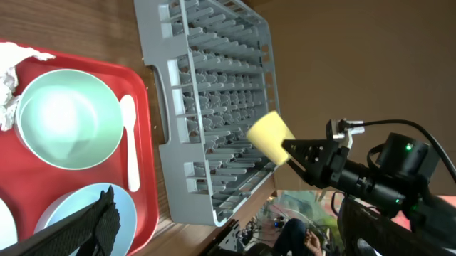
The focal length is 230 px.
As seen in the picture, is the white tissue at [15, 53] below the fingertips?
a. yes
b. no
b.
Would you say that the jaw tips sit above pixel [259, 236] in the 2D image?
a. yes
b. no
a.
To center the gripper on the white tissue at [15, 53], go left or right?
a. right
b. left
b.
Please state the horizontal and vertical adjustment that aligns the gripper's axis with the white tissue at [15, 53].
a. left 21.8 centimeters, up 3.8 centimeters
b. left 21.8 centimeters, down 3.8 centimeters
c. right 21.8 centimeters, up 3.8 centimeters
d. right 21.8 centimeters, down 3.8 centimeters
a.
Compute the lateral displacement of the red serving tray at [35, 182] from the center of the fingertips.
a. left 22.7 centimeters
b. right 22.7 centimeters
a.
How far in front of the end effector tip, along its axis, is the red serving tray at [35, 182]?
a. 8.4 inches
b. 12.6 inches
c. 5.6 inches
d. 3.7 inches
c.
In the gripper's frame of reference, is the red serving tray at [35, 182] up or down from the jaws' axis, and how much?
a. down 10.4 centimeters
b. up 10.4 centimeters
a.
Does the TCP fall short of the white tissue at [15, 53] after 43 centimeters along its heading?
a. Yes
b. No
b.
